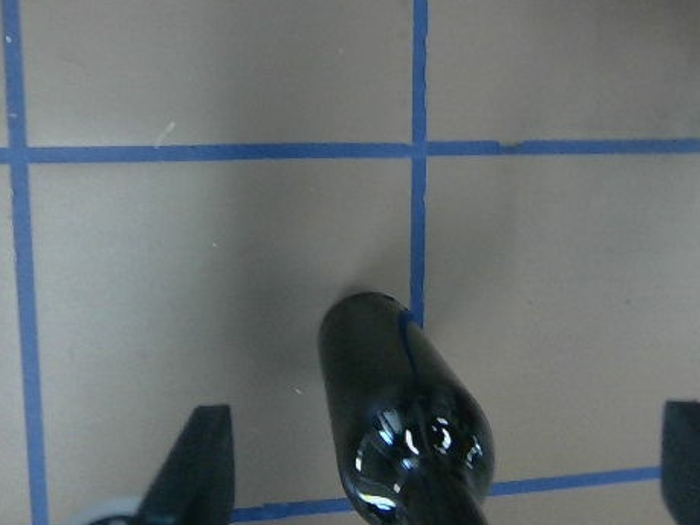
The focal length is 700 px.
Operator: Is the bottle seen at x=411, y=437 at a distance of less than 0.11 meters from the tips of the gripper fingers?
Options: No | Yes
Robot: No
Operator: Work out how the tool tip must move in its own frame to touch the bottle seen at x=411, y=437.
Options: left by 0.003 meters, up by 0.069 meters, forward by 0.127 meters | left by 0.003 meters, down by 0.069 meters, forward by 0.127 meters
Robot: left by 0.003 meters, down by 0.069 meters, forward by 0.127 meters
